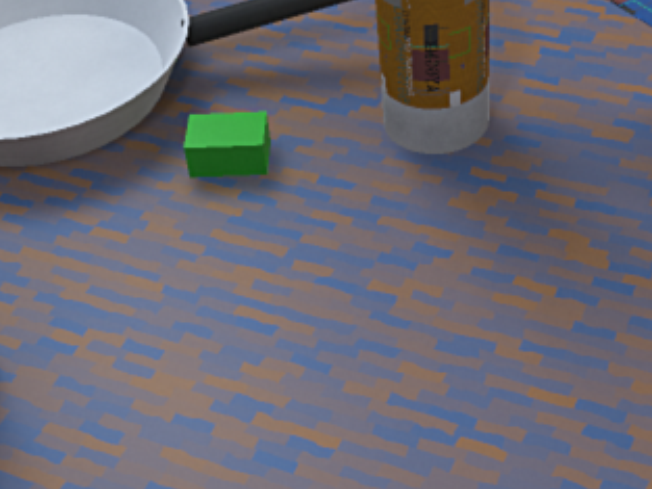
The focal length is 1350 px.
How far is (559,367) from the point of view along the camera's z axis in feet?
2.630

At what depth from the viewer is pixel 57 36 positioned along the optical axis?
1092 millimetres

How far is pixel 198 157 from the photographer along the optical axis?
0.942 meters

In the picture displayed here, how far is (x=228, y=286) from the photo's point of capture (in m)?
0.874

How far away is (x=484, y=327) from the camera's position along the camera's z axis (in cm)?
82.9
